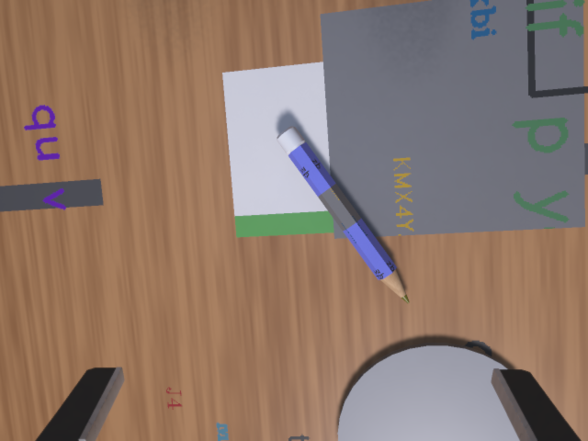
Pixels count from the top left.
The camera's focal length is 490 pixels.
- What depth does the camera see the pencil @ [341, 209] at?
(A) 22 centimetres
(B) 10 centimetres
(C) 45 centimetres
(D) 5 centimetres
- A
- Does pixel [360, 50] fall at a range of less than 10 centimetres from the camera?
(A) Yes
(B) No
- B
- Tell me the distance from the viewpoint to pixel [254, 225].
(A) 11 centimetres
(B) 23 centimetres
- B
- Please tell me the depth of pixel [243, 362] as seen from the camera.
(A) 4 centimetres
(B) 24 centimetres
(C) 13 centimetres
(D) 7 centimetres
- B
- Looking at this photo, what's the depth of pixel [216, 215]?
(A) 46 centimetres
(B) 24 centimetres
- B
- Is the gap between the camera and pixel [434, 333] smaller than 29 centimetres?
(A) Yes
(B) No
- A
